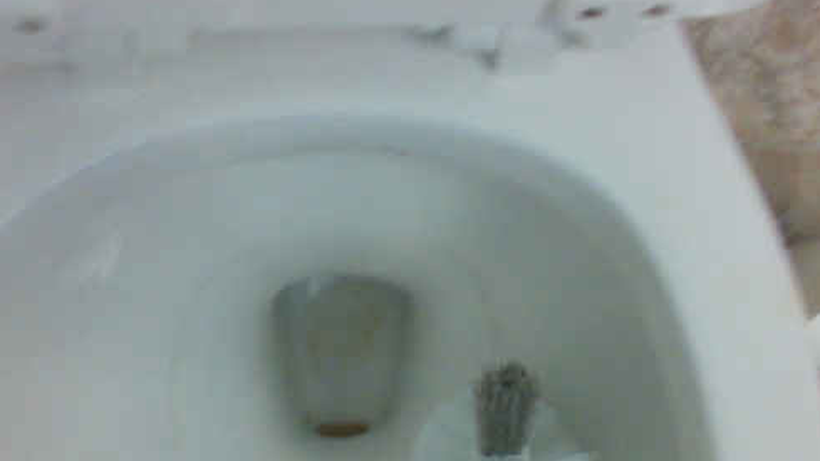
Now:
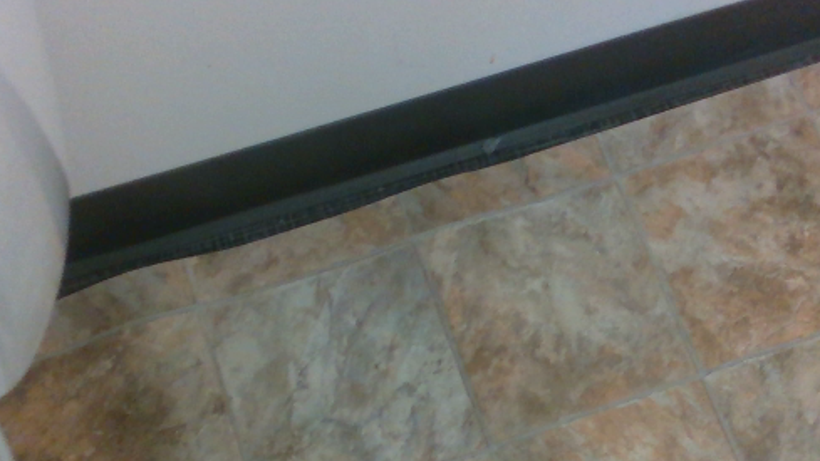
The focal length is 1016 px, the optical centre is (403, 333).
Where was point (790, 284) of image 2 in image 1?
out of view
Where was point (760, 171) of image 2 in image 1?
out of view
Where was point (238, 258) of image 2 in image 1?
out of view
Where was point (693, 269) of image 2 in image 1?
out of view
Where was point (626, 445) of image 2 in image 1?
out of view
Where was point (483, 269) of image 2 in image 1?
out of view
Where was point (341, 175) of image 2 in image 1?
out of view
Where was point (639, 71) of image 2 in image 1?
out of view
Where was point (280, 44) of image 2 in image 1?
out of view
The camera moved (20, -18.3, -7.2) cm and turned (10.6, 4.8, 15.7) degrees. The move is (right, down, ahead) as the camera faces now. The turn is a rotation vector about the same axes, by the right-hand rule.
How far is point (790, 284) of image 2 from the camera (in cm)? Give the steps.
Match in image 1: out of view, so can't triangulate
Estimated depth: about 93.1 cm
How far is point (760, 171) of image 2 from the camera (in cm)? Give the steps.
Match in image 1: out of view, so can't triangulate
Estimated depth: about 96.1 cm
